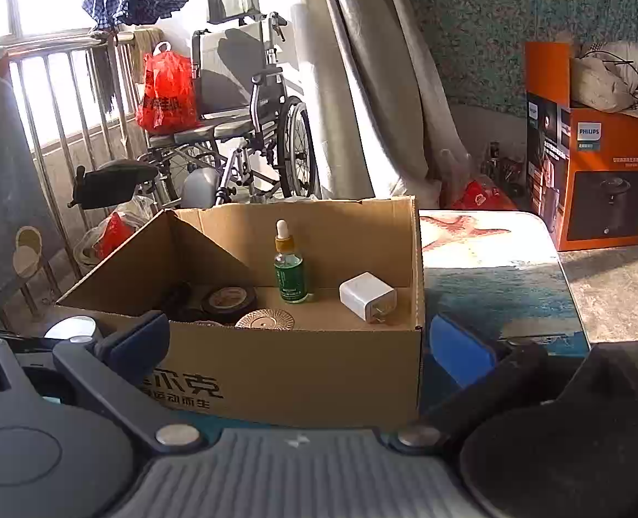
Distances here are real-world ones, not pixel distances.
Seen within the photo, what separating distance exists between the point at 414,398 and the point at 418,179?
1.307 meters

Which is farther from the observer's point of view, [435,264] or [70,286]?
[70,286]

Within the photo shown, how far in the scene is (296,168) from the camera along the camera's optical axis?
65.12 inches

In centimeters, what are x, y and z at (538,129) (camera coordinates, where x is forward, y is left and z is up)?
(142.6, -88.9, 49.9)

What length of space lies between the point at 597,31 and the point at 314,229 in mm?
2067

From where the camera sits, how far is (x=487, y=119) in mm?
1857

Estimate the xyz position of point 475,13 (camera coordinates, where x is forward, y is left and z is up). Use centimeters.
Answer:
(162.3, -77.3, 115.5)

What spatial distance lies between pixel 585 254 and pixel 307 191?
3.885 feet

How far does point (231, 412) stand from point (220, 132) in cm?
127.1

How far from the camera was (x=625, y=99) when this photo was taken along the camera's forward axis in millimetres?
1018

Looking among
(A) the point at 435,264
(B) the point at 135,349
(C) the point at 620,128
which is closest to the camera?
(B) the point at 135,349

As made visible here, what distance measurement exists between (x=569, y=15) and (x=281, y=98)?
153.2 centimetres

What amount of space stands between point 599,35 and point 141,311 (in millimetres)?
2276

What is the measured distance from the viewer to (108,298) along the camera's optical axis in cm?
39.7

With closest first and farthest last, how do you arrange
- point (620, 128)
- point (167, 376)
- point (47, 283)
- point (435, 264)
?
point (167, 376) < point (435, 264) < point (620, 128) < point (47, 283)

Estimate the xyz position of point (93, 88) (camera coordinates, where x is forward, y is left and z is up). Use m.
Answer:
(1.630, 1.076, 0.798)

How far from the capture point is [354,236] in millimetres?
471

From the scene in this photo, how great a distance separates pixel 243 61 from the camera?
1.732m

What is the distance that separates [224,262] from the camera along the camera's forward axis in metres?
0.523

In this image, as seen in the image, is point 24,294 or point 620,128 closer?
point 620,128

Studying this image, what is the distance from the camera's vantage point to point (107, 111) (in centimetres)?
175.1

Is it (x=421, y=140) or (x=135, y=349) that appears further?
(x=421, y=140)

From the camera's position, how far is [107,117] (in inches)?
69.44
